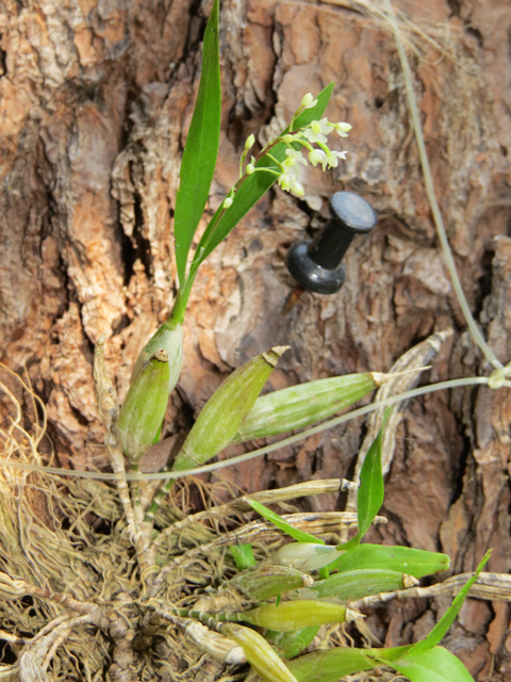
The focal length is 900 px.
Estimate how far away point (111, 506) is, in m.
0.133
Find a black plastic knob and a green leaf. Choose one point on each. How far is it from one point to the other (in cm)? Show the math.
Black plastic knob: pixel (331, 244), depth ≈ 13.5 cm
Green leaf: pixel (253, 185), depth ≈ 11.8 cm
Offset in the image plane ≈ 1.3 cm
Depth offset = 13.5 − 11.8 = 1.7 cm
Total distance = √(offset in the image plane² + depth offset²) = √(1.3² + 1.7²) = 2.1 cm
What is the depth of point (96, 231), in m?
0.145
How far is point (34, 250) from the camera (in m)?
0.145
